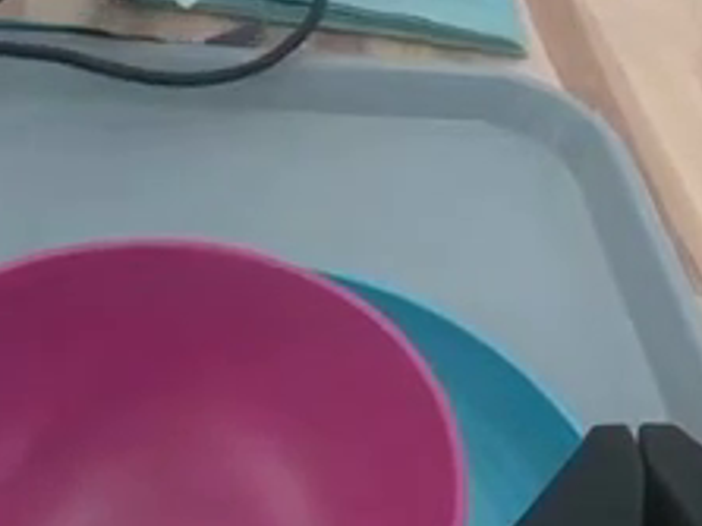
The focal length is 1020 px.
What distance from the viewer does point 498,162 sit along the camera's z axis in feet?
1.59

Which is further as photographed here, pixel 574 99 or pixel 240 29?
pixel 240 29

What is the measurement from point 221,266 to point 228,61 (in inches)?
8.40

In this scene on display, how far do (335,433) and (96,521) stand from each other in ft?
0.24

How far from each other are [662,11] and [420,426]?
0.42 metres

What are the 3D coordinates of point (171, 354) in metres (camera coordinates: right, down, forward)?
(-0.050, 0.027, 0.310)

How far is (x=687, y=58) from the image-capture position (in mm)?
587

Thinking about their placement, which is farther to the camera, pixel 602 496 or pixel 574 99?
pixel 574 99

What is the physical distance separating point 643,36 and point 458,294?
0.882 feet

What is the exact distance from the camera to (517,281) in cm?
42.7

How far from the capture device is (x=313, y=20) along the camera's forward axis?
508 mm

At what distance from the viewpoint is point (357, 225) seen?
440 mm

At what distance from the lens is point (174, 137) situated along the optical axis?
46.7cm

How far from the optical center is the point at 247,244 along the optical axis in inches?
16.72

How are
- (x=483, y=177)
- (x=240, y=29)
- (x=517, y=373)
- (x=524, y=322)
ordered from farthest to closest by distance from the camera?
(x=240, y=29) → (x=483, y=177) → (x=524, y=322) → (x=517, y=373)

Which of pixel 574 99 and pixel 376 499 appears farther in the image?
pixel 574 99

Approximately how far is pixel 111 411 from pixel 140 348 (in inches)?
0.83

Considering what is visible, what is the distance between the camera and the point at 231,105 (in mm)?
487

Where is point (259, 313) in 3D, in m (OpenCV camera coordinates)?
(-0.025, 0.015, 0.305)

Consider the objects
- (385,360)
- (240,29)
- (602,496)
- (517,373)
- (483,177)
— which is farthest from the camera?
(240,29)

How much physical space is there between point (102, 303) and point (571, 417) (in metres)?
0.15

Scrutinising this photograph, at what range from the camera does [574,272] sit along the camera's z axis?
43.6cm

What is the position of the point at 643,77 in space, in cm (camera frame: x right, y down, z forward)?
(16.6, -10.6, 56.5)
